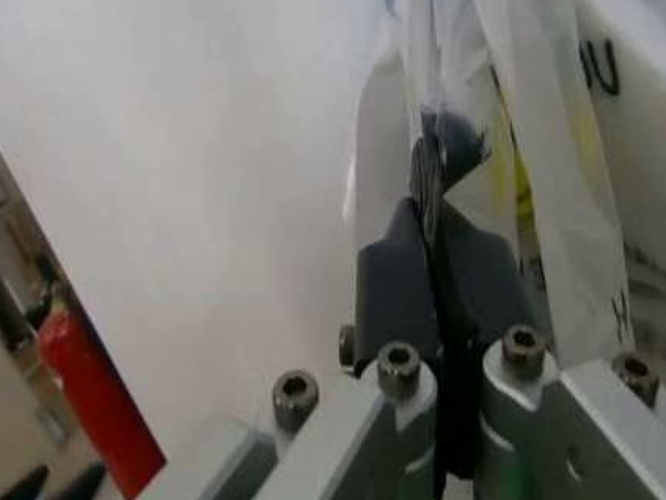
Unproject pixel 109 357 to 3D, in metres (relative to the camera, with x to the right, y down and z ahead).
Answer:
(-0.400, 0.143, 0.948)

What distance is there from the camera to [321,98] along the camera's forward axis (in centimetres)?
52.0

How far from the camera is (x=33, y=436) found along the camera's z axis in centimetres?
197.7

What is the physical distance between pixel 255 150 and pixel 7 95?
440 mm

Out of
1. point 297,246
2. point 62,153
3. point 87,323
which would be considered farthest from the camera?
point 87,323

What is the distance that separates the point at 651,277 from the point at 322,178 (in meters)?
0.323

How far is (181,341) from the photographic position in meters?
0.798

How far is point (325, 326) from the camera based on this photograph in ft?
2.096

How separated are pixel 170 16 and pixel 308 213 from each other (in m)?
0.226

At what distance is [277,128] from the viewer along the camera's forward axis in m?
0.563

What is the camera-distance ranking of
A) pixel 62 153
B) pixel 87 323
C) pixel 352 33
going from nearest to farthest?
pixel 352 33 → pixel 62 153 → pixel 87 323

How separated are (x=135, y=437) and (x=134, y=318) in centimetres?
23.3

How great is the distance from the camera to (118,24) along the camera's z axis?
2.026 feet

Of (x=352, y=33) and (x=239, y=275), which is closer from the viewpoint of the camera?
(x=352, y=33)

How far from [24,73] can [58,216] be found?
17.4 cm

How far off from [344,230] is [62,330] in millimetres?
618

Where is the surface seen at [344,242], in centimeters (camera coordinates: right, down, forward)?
(1.4, -0.7, 57.5)

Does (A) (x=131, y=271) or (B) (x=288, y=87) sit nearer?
(B) (x=288, y=87)

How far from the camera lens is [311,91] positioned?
1.720ft

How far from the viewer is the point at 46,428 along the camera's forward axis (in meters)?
2.009

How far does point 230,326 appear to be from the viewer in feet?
2.389

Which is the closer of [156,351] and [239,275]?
[239,275]

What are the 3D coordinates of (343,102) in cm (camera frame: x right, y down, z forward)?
(1.1, -11.1, 50.9)
